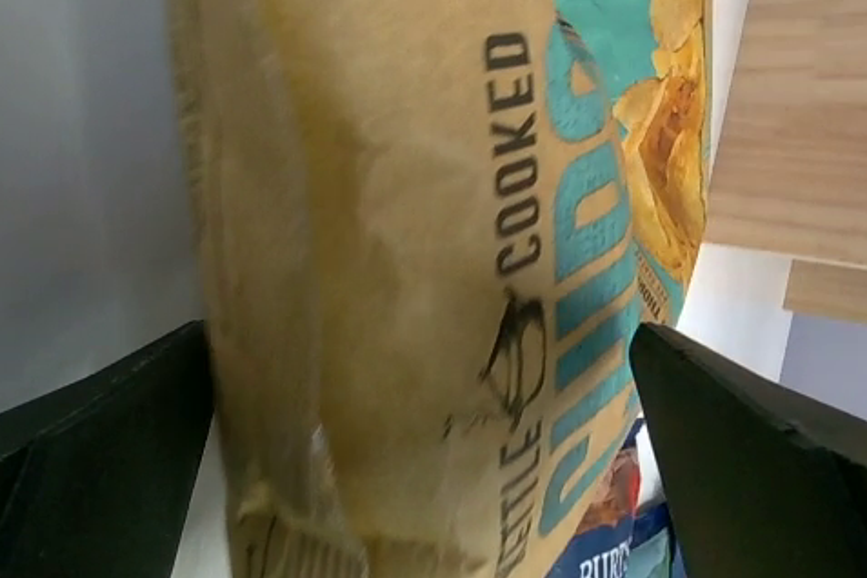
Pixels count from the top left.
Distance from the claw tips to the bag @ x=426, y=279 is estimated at 4.8 centimeters.
